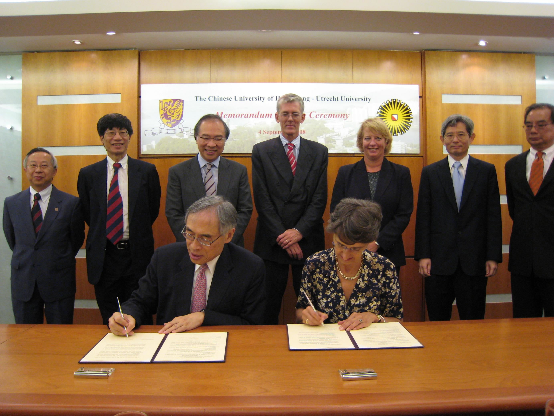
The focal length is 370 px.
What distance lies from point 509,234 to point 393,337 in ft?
10.8

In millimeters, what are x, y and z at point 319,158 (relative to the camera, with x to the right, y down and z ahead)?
(340, -400, 2971)

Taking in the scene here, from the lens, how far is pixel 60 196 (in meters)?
2.86

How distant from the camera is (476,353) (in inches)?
55.4

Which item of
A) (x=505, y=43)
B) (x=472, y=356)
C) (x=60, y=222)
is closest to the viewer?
(x=472, y=356)

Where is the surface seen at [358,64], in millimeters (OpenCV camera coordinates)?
(900, -1572, 4043)

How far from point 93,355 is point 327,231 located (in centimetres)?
116

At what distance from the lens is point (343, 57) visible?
405cm

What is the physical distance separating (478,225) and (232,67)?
288cm

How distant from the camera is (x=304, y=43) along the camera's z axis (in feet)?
12.8

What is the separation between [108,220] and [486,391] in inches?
104

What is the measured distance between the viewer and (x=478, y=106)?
4109 millimetres

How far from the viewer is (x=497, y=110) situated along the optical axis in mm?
4121

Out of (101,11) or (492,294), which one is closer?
(101,11)

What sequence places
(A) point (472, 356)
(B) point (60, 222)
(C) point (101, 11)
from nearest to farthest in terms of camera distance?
(A) point (472, 356), (C) point (101, 11), (B) point (60, 222)

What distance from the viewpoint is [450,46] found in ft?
13.2

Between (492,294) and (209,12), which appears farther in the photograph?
(492,294)

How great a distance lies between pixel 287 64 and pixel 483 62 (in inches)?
86.9

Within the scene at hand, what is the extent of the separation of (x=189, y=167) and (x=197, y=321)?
1.53 metres

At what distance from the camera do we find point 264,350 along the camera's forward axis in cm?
144

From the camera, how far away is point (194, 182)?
2840 mm

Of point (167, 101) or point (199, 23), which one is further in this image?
point (167, 101)

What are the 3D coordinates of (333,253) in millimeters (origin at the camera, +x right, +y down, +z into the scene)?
(304, 244, 1971)
